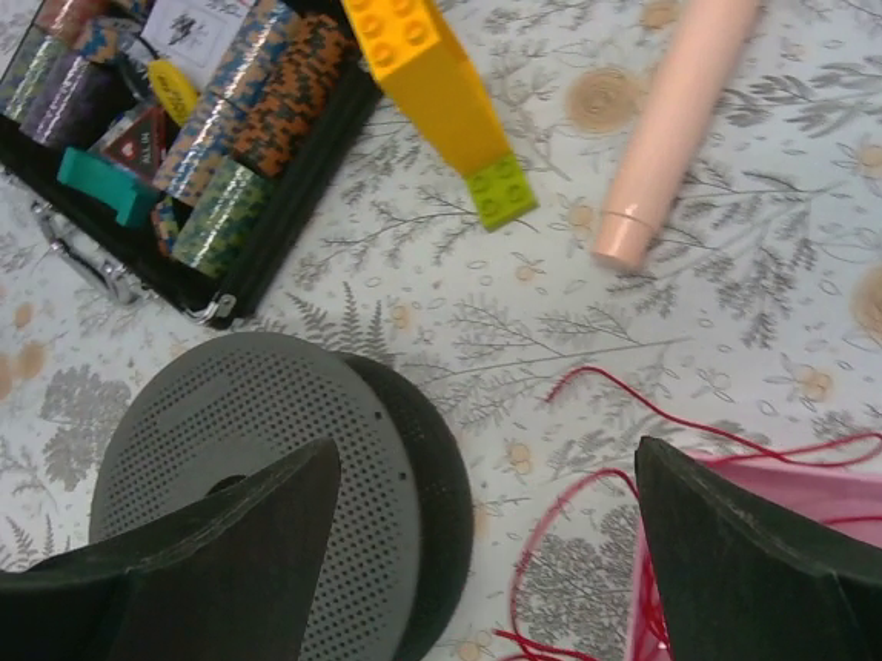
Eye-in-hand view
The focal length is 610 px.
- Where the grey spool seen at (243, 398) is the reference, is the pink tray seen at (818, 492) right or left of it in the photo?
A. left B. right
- B. right
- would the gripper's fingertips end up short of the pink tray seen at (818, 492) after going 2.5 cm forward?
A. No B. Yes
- B. Yes
